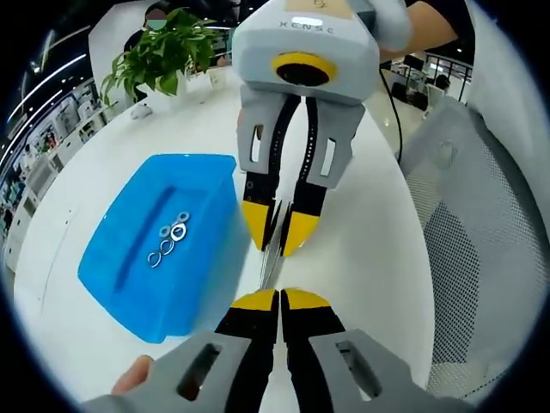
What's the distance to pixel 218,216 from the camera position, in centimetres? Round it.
16
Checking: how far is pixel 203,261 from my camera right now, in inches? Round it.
5
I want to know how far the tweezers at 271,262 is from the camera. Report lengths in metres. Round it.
0.16
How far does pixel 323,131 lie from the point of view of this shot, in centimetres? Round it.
11
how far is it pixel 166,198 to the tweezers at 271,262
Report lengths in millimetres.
158
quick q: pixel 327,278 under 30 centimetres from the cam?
yes
